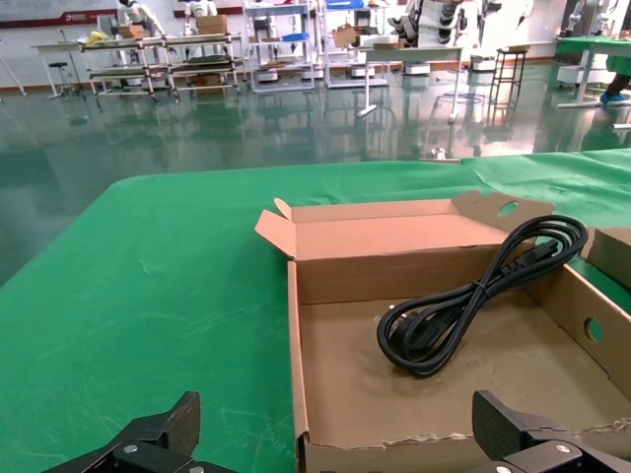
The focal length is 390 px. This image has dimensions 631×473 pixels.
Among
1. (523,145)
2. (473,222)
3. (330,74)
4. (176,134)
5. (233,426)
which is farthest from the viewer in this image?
(330,74)

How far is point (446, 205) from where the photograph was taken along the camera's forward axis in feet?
1.84

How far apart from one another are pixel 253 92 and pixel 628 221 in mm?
4982

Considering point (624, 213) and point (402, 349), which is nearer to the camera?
point (402, 349)

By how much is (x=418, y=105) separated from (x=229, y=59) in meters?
2.42

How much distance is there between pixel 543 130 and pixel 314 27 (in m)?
2.91

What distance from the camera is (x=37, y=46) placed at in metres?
4.75

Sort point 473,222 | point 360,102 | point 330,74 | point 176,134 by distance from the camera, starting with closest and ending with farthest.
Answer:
point 473,222 < point 176,134 < point 360,102 < point 330,74

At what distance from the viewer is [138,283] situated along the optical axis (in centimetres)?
45.8

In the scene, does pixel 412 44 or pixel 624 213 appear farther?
pixel 412 44

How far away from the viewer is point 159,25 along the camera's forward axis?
452.6cm

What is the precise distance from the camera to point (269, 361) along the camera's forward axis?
1.104 ft

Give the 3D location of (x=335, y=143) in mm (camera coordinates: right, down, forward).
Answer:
(183, -731, 3103)

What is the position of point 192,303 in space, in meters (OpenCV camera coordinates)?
(-0.130, 0.074, 0.419)

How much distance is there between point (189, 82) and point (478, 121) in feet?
11.95

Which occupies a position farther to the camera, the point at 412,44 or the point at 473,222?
the point at 412,44

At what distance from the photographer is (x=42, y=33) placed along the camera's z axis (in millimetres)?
4901

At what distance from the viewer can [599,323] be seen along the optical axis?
0.31 m

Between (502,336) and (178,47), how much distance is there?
204.05 inches

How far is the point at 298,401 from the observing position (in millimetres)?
234

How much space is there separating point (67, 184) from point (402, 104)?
3245mm

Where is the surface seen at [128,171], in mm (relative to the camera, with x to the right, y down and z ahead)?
(-1330, -453, 2779)

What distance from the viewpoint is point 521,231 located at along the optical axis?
36.6 centimetres
